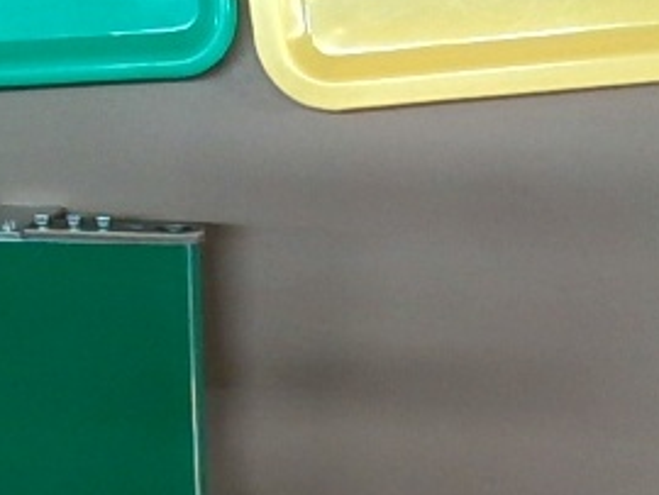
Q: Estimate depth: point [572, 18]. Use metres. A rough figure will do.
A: 0.48
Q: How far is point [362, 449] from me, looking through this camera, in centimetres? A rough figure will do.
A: 54
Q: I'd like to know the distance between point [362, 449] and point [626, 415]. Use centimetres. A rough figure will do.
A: 15
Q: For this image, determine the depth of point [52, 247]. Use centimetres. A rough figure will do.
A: 45
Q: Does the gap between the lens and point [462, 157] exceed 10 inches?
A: Yep
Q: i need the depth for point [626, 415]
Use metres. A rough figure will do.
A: 0.52
